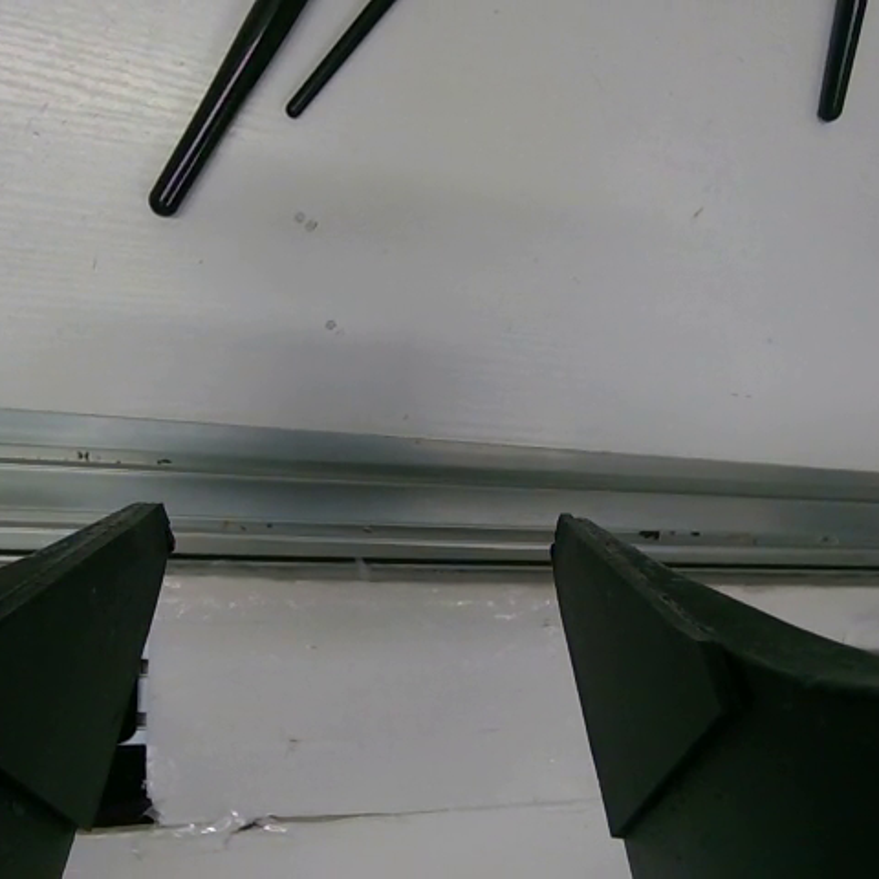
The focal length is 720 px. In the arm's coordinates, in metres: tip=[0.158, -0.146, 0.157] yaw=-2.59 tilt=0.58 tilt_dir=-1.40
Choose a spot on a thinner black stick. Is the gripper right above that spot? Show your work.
Thinner black stick: pixel (337, 54)
Spot straight below the gripper: (284, 362)
Error right in the image ~ 0.022 m
Error up in the image ~ 0.111 m
Image right, in the arm's axes = (cos(yaw), sin(yaw)) = (cos(-2.59), sin(-2.59)) = (-0.852, -0.524)
Image up, in the arm's axes = (-sin(yaw), cos(yaw)) = (0.524, -0.852)
Move = error right * image right + error up * image up = 0.022 * (-0.852, -0.524) + 0.111 * (0.524, -0.852) = (0.039, -0.106) m
New position = tip + move = (0.158, -0.146) + (0.039, -0.106) = (0.197, -0.252) m
Length of the move = sqrt(0.039**2 + (-0.106)**2) = 0.113 m
Lined up (within 0.02 m)? 0.113 >= 0.02, so no
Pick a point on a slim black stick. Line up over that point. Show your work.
Slim black stick: pixel (843, 59)
Spot straight below the gripper: (284, 362)
Error right in the image ~ 0.224 m
Error up in the image ~ 0.114 m
Image right, in the arm's axes = (cos(yaw), sin(yaw)) = (cos(-2.59), sin(-2.59)) = (-0.852, -0.524)
Image up, in the arm's axes = (-sin(yaw), cos(yaw)) = (0.524, -0.852)
Move = error right * image right + error up * image up = 0.224 * (-0.852, -0.524) + 0.114 * (0.524, -0.852) = (-0.131, -0.215) m
New position = tip + move = (0.158, -0.146) + (-0.131, -0.215) = (0.027, -0.361) m
Length of the move = sqrt((-0.131)**2 + (-0.215)**2) = 0.252 m
Lined up before the move (within 0.02 m)? 0.252 >= 0.02, so no
